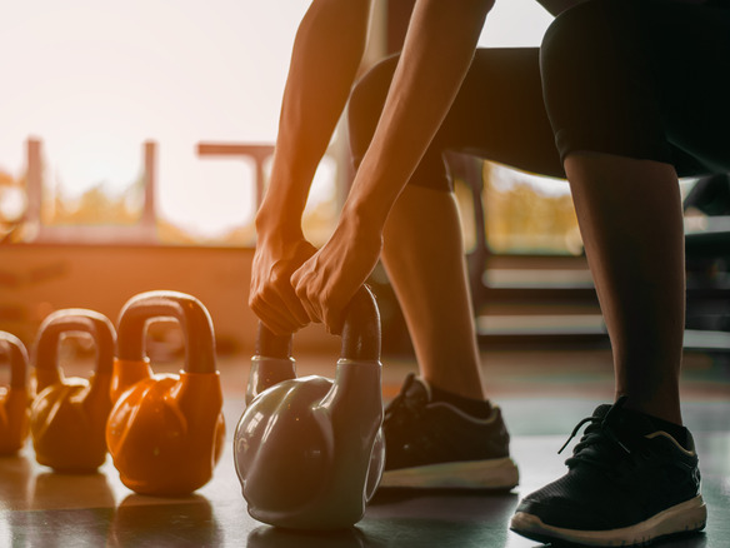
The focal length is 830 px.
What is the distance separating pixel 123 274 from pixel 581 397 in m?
2.51

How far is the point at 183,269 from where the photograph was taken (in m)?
4.20

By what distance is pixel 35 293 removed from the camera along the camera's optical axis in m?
4.01

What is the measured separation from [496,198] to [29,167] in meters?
2.30

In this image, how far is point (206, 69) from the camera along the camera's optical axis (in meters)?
3.84

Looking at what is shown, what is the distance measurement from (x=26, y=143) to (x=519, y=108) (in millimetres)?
3257

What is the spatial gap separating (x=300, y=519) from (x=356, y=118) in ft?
1.91

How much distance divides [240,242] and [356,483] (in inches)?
140

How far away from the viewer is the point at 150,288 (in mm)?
4166

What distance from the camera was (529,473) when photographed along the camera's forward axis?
4.00 ft

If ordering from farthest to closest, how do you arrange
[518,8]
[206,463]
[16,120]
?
1. [16,120]
2. [518,8]
3. [206,463]

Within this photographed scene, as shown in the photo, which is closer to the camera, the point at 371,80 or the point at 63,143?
the point at 371,80

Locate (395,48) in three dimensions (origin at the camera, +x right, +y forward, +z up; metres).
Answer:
(0.15, 4.09, 1.10)

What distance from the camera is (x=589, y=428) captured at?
88cm

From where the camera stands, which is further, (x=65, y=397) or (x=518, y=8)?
(x=518, y=8)

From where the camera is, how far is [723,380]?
3.06 metres

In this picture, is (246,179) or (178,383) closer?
(178,383)

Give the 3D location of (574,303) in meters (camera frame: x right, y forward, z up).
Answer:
(0.99, 4.01, -0.14)

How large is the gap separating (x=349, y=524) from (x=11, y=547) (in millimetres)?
318

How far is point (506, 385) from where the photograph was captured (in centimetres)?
280

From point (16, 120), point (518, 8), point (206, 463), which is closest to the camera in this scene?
point (206, 463)

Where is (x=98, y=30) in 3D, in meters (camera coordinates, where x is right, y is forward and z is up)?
(-1.23, 3.80, 1.12)

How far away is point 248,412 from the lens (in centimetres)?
84
